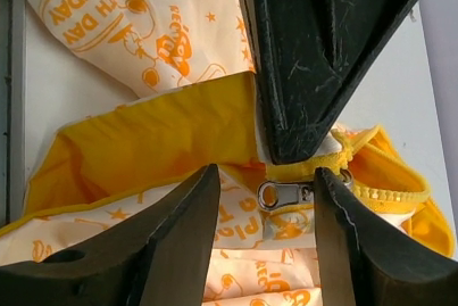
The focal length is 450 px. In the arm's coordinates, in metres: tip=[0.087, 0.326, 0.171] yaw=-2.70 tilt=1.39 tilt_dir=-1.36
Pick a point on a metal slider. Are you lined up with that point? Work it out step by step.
Metal slider: pixel (274, 195)
Spot straight below the gripper: (94, 213)
Error right in the picture ≈ 0.012 m
Error up in the picture ≈ -0.002 m
Picture right, in the arm's axes = (cos(yaw), sin(yaw)) = (cos(-2.70), sin(-2.70)) = (-0.904, -0.427)
Picture up, in the arm's axes = (-sin(yaw), cos(yaw)) = (0.427, -0.904)
Move = error right × picture right + error up × picture up = 0.012 × (-0.904, -0.427) + (-0.002) × (0.427, -0.904) = (-0.012, -0.003) m
Goal = tip + move = (0.087, 0.326) + (-0.012, -0.003) = (0.075, 0.323) m
Length of the move = √((-0.012)² + (-0.003)²) = 0.012 m
Lined up (within 0.02 m)? 0.012 < 0.02, so yes
